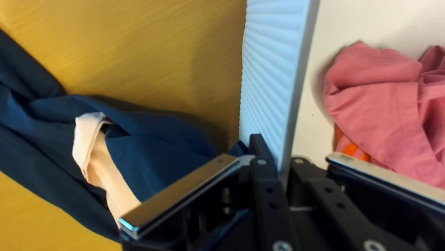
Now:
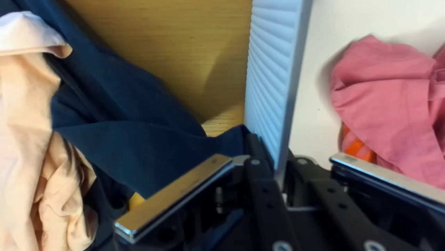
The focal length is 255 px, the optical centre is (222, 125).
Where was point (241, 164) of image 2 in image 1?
on the gripper
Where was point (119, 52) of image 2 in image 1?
[198, 123]
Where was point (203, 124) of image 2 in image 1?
hidden
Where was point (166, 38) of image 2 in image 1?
[229, 100]
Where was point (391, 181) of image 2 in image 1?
on the gripper
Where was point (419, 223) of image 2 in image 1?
on the gripper
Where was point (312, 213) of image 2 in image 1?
on the gripper
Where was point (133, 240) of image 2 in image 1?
on the gripper
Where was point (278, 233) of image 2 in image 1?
on the gripper
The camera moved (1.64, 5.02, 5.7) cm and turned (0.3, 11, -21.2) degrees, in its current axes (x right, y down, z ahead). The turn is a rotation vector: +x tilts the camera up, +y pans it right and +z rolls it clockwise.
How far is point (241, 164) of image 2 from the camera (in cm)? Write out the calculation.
In image 1: it moves with the camera, so can't triangulate
Depth by eye ~ 12.7 cm
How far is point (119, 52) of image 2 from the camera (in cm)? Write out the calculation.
In image 1: (198, 123)
Lens distortion: small
With the camera's turn undone = (198, 123) rotated by (-0.3, -11, 21.2) degrees = (150, 106)
Disparity in y = 106 - 52 = 54 px
Pixels from centre = 106 - 125 = -19 px
Depth = (focal length * move down - pixels from centre * move ahead) / disparity = (255 * 5.02 - (-19) * 5.7) / 54 = (1280.1 - (-108.3)) / 54 = 1388.4 / 54 = 25.7 cm
